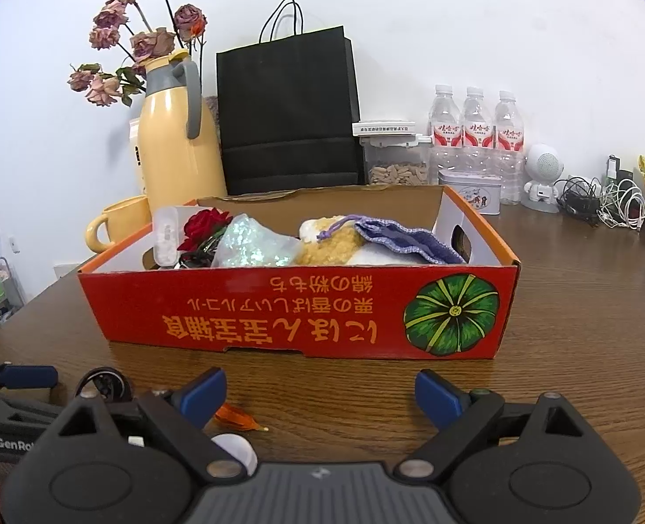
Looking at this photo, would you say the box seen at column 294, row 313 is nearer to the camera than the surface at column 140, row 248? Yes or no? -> yes
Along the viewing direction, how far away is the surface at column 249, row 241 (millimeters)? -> 201 mm
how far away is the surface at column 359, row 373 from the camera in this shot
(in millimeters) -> 198 mm
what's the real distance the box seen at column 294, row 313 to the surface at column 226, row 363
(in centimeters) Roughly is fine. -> 7 cm
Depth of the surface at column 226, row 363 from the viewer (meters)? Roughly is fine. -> 0.22 m
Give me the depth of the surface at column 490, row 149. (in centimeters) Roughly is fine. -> 53 cm
